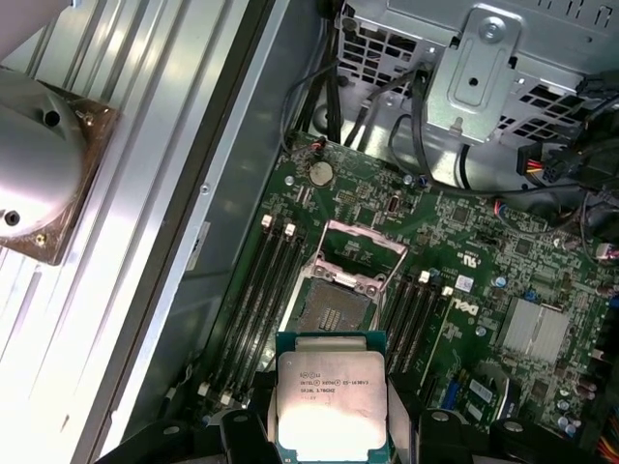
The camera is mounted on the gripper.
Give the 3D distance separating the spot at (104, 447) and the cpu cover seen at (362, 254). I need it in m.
0.221 m
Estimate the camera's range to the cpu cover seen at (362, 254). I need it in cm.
32.6 cm
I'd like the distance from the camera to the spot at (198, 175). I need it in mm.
183 mm
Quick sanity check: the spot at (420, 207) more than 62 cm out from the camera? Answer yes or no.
No
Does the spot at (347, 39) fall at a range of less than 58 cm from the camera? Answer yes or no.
Yes
